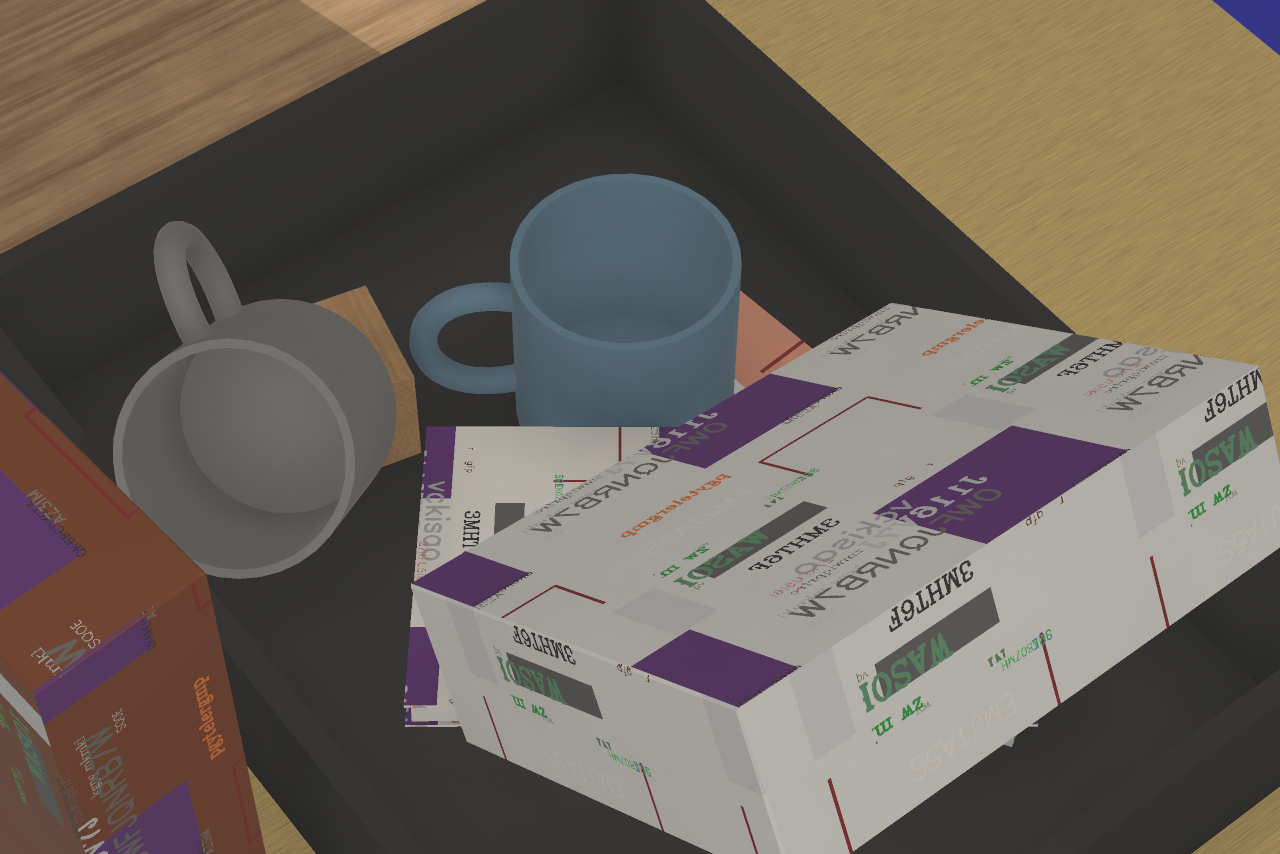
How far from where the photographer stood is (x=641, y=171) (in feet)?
3.490

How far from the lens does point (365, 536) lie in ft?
3.139

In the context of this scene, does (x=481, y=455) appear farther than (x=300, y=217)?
No

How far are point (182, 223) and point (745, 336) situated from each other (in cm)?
23.5

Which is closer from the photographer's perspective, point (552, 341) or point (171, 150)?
point (552, 341)

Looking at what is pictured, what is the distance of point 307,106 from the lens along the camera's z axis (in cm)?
98.4

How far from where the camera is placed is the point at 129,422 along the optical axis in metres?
0.855

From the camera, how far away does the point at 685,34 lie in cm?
102.7

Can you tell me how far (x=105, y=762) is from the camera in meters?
0.715

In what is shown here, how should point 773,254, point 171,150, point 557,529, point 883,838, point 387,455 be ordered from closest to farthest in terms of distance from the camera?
point 557,529 < point 883,838 < point 387,455 < point 773,254 < point 171,150

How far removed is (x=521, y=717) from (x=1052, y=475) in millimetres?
170

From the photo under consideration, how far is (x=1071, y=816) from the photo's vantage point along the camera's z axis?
2.925 feet

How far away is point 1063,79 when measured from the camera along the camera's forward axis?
1100 mm

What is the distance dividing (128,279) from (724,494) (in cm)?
28.5

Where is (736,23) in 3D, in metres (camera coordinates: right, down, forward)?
(0.040, -0.167, 1.118)

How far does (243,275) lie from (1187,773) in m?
0.408

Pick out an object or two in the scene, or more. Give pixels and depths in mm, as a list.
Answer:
- mug (607, 290): 999 mm

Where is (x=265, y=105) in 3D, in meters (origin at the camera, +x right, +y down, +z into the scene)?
(-0.266, -0.228, 1.915)
